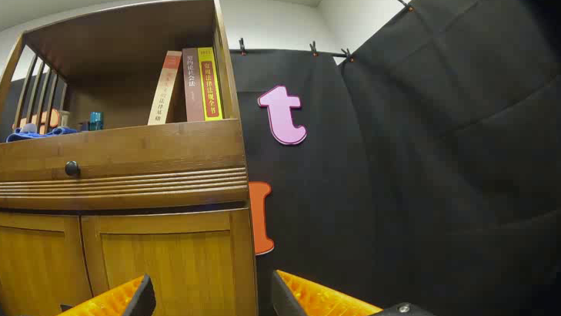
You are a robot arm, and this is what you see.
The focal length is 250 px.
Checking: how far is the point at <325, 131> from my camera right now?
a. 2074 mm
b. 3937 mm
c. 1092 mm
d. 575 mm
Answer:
c
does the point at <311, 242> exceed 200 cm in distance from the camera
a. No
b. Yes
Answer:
a
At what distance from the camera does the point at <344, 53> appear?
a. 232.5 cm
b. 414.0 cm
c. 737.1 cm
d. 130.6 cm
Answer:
d
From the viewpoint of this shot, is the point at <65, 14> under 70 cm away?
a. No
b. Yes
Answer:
a
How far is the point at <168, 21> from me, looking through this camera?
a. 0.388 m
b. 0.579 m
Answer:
b
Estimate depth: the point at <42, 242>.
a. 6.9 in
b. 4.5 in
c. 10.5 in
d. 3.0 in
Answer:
c
